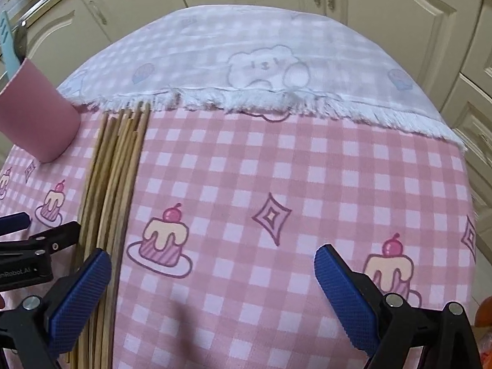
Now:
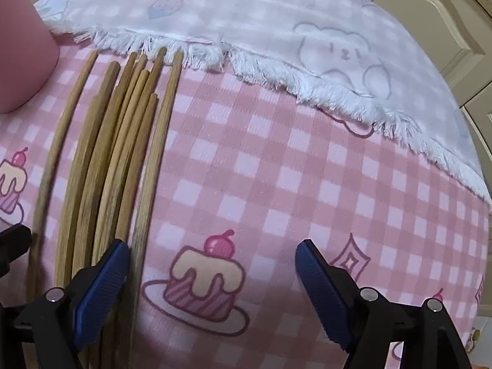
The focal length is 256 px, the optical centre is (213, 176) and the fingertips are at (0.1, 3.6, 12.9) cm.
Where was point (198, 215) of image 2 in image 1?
[160, 197]
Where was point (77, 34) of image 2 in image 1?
[88, 104]
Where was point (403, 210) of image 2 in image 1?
[325, 167]
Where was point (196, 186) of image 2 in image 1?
[158, 180]
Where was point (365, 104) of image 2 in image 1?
[276, 97]
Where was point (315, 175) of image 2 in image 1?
[237, 157]
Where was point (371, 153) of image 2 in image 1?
[287, 131]
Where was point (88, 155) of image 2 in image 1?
[98, 175]
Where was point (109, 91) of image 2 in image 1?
[109, 136]
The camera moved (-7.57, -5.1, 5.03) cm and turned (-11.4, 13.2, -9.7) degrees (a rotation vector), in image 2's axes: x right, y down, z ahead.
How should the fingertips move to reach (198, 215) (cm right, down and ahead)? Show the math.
Match in image 1: (160, 197)
Lens distortion: small
With the camera's turn undone = (160, 197) rotated by (11.4, -13.2, 9.7) degrees = (95, 130)
Parallax in x = 95 - 198 = -103 px
Pixels from centre = 95 - 213 = -118 px
Depth = (focal length * move right - pixels from centre * move ahead) / parallax = (256 * (-7.57) - (-118) * 5.03) / (-103) = (-1937.92 - (-593.54)) / (-103) = -1344.38 / (-103) = 13.1 cm
Right of the camera = (x - centre x) * depth / focal length = (198 - 213) * 13.1 / 256 = -0.8 cm
Down from the camera = (y - centre y) * depth / focal length = (215 - 176) * 13.1 / 256 = 2.0 cm
Offset = (right, down, depth) - fingertips = (-0.8, 2.0, 13.1) - (0.1, 3.6, 12.9) = (-0.9, -1.6, 0.2) cm
Would the fingertips close on that exact spot? maybe
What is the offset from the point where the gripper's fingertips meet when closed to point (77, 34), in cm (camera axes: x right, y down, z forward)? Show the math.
Match in image 1: (88, 104)
Lens distortion: too large to triangulate
Estimated depth ~ 15.8 cm
Right of the camera ~ -10.8 cm
Down from the camera ~ -11.2 cm
Offset = (right, down, depth) - fingertips = (-10.8, -11.2, 15.8) - (0.1, 3.6, 12.9) = (-10.9, -14.8, 2.9) cm
Would the fingertips close on that exact spot? no
